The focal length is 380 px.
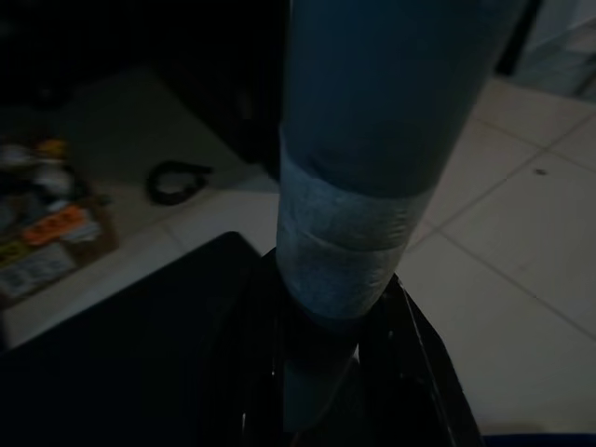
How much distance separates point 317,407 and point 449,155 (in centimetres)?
7.8

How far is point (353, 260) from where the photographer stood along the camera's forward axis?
0.061 meters

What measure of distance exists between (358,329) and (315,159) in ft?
0.132

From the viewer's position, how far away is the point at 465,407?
0.205 feet

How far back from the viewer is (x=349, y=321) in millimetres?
73

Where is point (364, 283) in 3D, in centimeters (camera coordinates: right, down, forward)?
(1.1, 1.1, 6.6)

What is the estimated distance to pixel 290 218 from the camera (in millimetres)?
62

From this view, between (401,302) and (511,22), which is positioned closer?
(511,22)

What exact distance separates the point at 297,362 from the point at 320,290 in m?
0.026

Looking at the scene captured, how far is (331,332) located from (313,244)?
0.93 inches

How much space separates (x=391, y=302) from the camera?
73 mm

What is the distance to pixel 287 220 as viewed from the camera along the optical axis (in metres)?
0.063

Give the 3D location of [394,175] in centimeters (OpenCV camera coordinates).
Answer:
(1.3, -0.7, 5.3)

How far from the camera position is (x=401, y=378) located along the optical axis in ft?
0.207

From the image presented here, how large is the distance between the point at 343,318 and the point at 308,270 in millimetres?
14

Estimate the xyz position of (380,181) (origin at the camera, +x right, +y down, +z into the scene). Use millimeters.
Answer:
(11, -6, 53)

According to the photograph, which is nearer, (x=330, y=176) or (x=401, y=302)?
(x=330, y=176)

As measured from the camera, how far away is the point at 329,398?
102mm

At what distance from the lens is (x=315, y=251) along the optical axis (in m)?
0.062
